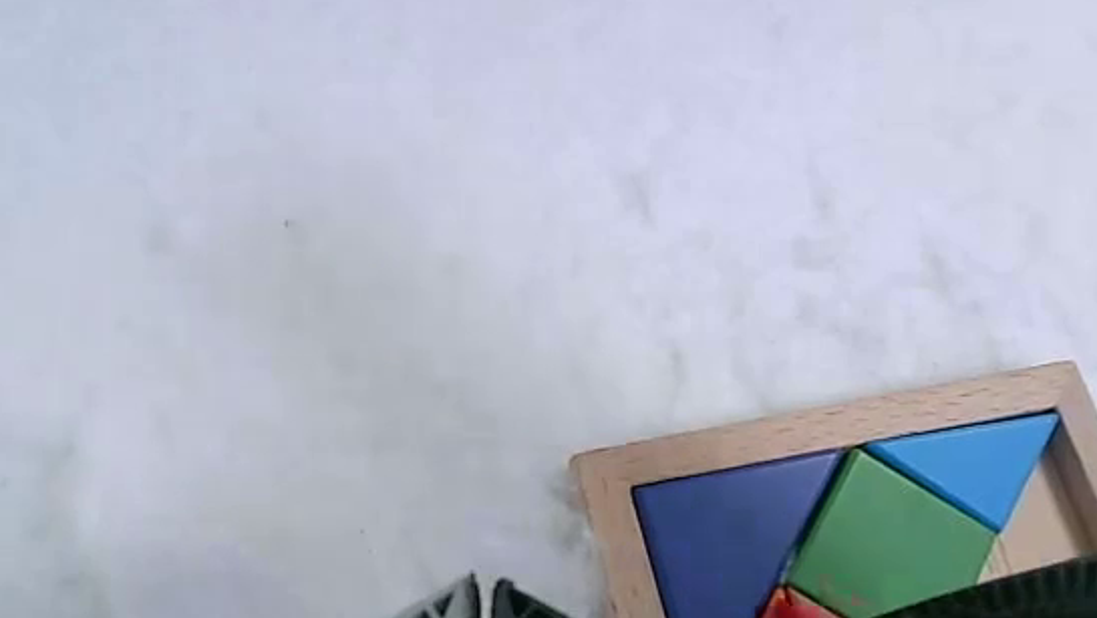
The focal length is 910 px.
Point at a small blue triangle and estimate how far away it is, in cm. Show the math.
Pixel: (979, 466)
Endpoints: (962, 427), (976, 518)
Size in pixels = √((976 − 962)² + (518 − 427)²) = 92 px
Actual size ≈ 2.0 cm
Depth = focal length × actual size ÷ size in pixels = 910 × 2.0 ÷ 92 = 19.8 cm
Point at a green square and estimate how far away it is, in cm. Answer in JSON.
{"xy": [888, 546], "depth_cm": 18.6}
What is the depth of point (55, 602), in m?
0.172
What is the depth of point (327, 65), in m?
0.220
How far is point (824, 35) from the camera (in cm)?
24.2
